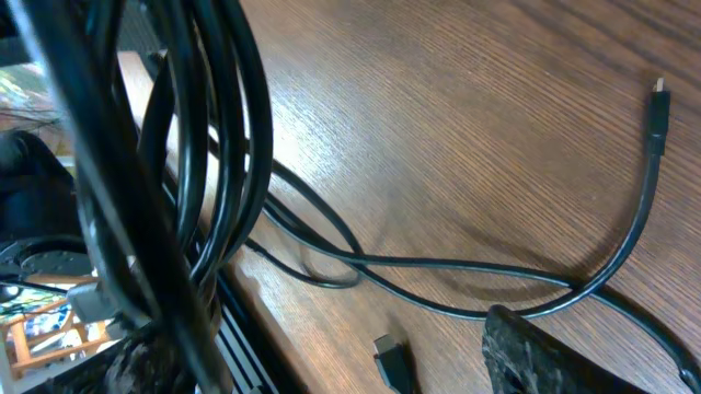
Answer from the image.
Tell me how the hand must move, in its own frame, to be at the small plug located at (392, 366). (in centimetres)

3.1cm right, 13.7cm down, 10.2cm forward

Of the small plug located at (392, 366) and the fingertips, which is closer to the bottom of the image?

The small plug located at (392, 366)

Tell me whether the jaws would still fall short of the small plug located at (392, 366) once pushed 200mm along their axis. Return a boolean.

False

